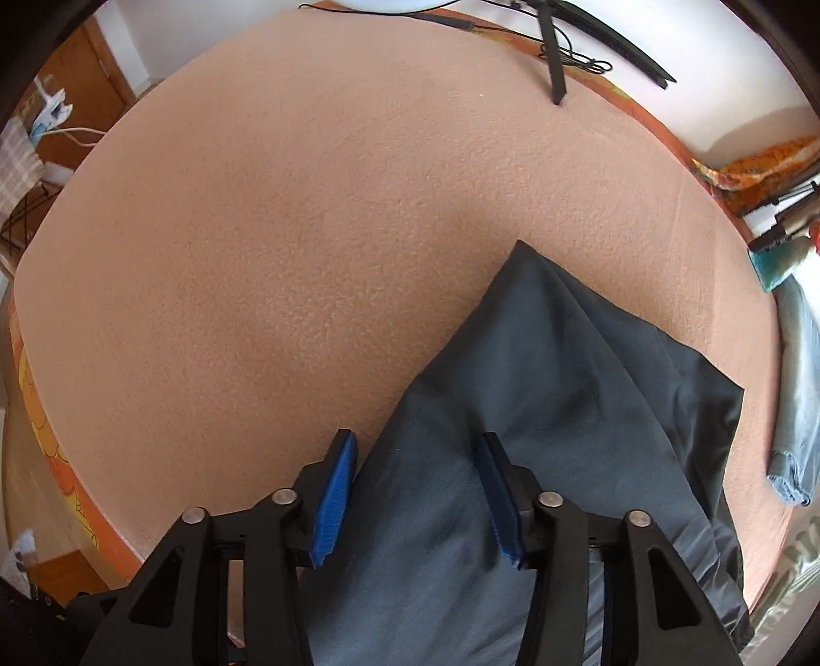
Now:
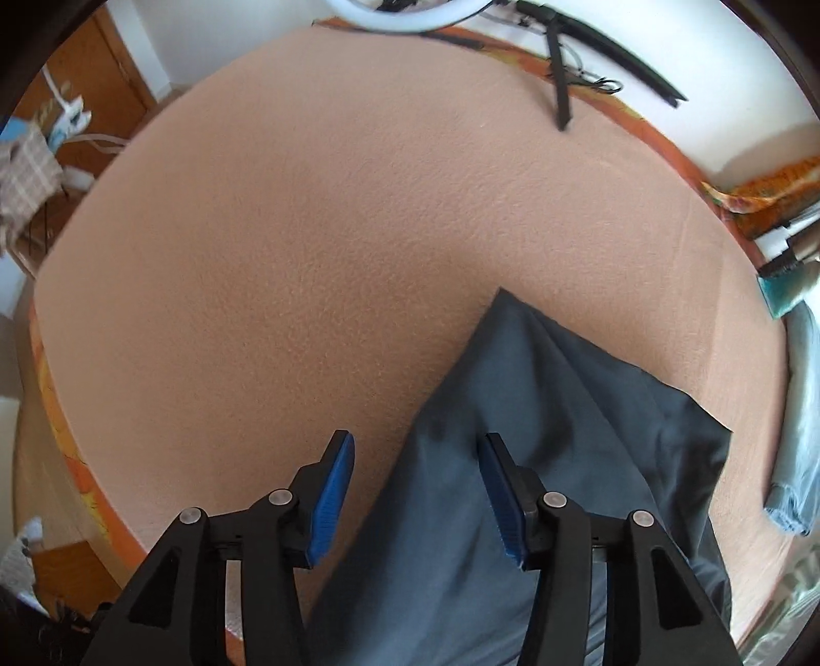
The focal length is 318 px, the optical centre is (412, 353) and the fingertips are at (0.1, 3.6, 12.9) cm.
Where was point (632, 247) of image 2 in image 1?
[632, 214]
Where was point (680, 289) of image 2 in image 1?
[680, 256]
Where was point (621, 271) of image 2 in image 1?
[625, 235]
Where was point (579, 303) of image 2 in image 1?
[589, 263]
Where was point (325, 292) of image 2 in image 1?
[328, 251]
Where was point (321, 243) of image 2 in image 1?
[321, 202]
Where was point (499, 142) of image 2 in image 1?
[498, 112]
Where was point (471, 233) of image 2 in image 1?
[479, 193]
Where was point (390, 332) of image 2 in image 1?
[402, 290]
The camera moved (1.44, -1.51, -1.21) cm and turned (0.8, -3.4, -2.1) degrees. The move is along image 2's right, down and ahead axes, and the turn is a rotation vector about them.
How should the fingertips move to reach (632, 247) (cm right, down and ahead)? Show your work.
Match in image 1: (632, 214)
Lens distortion: too large to triangulate
Estimated depth ≈ 15.8 cm
Right of the camera ≈ 13.9 cm
Down from the camera ≈ -6.7 cm
From the fingertips = (right, down, depth) - fingertips = (13.9, -6.7, 15.8) - (0.1, 3.6, 12.9) = (13.8, -10.3, 2.9) cm
Would closing now pinch that exact spot? no
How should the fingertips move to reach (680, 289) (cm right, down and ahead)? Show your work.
Match in image 1: (680, 256)
Lens distortion: too large to triangulate
Estimated depth ≈ 15.5 cm
Right of the camera ≈ 18.2 cm
Down from the camera ≈ -4.4 cm
From the fingertips = (right, down, depth) - fingertips = (18.2, -4.4, 15.5) - (0.1, 3.6, 12.9) = (18.1, -8.0, 2.6) cm
Would closing now pinch that exact spot? no
